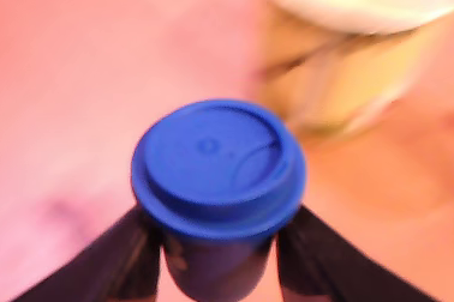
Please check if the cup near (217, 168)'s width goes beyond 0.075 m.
No
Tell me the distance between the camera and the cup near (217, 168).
0.101 m
